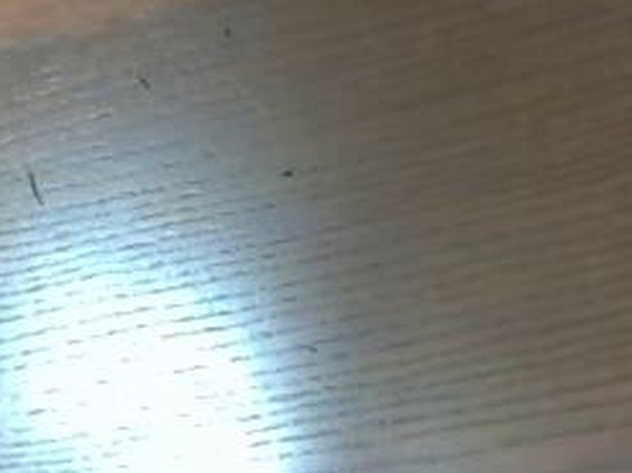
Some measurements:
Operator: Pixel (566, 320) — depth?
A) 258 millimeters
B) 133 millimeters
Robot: A) 258 millimeters
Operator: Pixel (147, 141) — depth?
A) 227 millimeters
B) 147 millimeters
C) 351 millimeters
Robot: A) 227 millimeters
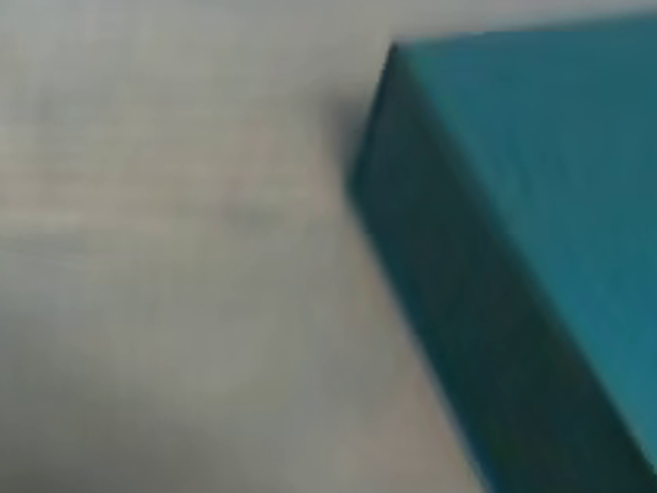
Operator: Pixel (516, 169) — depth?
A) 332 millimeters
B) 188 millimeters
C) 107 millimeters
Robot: A) 332 millimeters
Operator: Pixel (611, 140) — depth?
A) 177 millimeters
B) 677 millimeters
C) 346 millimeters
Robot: C) 346 millimeters
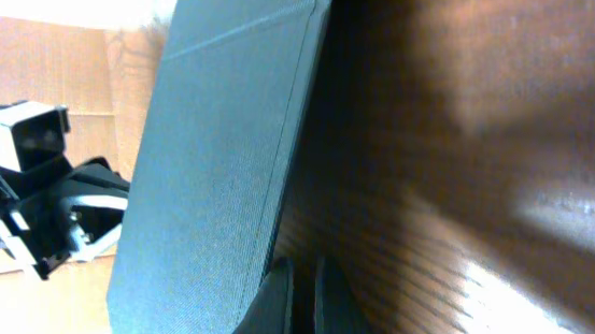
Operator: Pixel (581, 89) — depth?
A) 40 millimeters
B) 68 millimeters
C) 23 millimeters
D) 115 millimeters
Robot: B) 68 millimeters
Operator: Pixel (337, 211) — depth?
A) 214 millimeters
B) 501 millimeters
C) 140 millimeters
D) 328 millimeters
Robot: C) 140 millimeters
